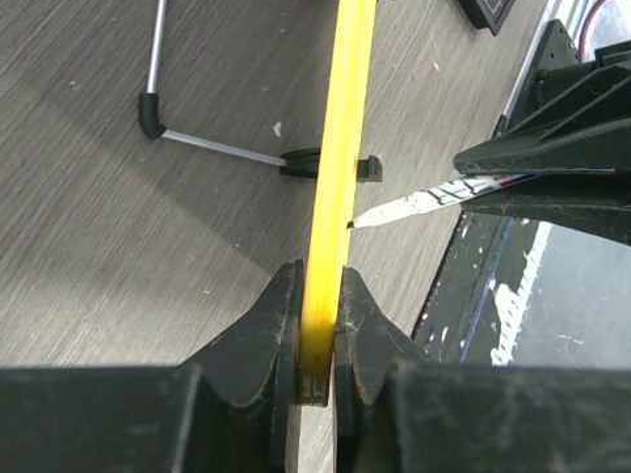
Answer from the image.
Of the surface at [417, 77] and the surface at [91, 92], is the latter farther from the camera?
no
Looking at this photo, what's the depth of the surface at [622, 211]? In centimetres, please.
20.2 centimetres
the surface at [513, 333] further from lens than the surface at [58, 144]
yes
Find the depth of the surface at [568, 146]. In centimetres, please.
20.8 centimetres
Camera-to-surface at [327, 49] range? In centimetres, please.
40.3 centimetres
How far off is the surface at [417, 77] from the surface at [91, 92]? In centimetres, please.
27.1 centimetres
